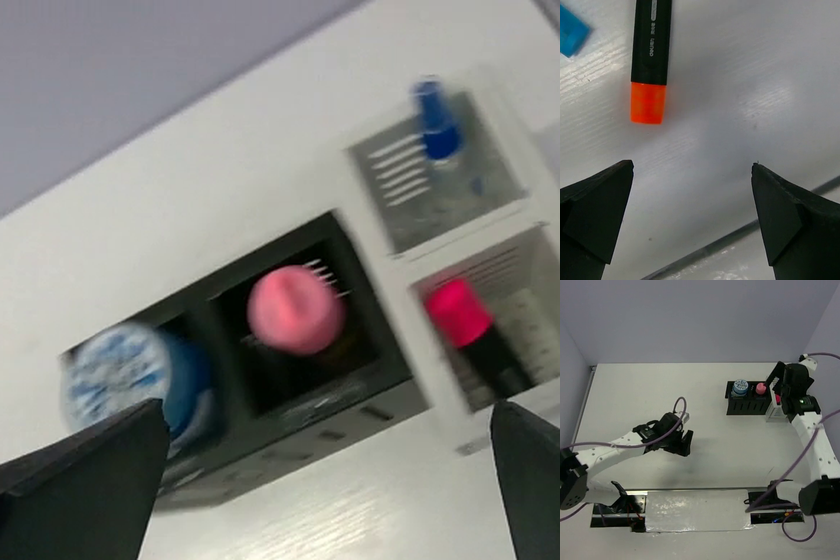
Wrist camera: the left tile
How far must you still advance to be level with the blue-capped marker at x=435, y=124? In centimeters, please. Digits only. 20.2
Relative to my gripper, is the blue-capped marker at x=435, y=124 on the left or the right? right
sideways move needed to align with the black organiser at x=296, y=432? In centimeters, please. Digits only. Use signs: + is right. -2.3
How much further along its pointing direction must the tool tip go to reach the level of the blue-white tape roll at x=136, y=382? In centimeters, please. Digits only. 8.4
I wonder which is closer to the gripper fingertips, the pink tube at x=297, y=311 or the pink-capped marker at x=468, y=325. pink tube
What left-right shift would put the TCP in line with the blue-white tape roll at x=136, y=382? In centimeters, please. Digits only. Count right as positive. -10.1
